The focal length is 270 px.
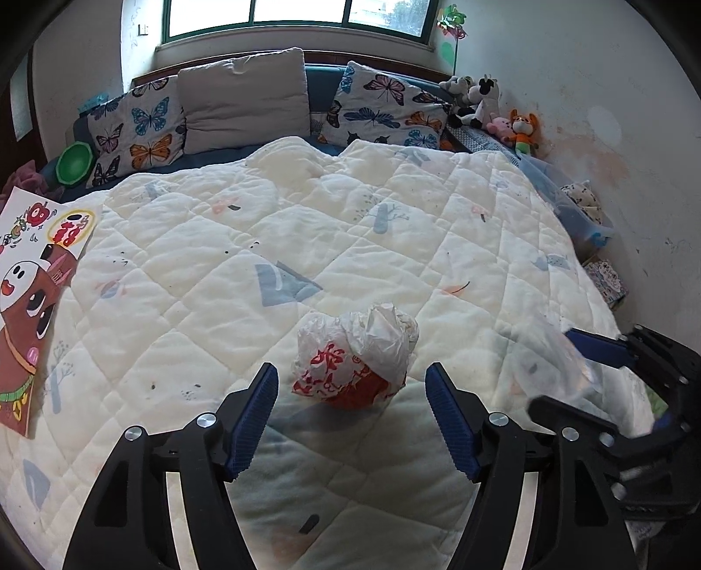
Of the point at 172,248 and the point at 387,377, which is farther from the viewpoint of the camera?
the point at 172,248

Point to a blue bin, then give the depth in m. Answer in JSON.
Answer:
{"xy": [574, 211], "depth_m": 0.614}

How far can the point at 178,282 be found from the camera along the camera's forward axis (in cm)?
16.9

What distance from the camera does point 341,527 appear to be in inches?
3.86

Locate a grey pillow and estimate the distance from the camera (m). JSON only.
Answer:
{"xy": [246, 101], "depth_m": 0.886}

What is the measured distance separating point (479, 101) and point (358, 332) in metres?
1.558

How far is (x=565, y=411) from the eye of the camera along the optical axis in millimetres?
89

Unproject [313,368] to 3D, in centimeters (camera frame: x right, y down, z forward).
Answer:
(-1.5, 2.9, 10.9)

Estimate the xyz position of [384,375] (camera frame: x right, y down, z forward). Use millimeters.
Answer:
(14, 31, 106)

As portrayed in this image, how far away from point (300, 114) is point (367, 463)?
1316mm

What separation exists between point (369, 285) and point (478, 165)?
317 mm

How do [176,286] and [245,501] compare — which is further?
[176,286]

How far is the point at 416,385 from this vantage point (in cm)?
15.2

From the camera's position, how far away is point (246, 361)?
145 millimetres

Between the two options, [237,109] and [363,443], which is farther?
[237,109]

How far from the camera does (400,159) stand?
0.305 meters

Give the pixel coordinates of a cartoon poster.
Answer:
[31, 298]

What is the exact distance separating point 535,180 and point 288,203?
95.5 centimetres

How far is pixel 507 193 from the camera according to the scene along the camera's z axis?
0.322 meters

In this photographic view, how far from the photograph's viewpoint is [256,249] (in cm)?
19.6
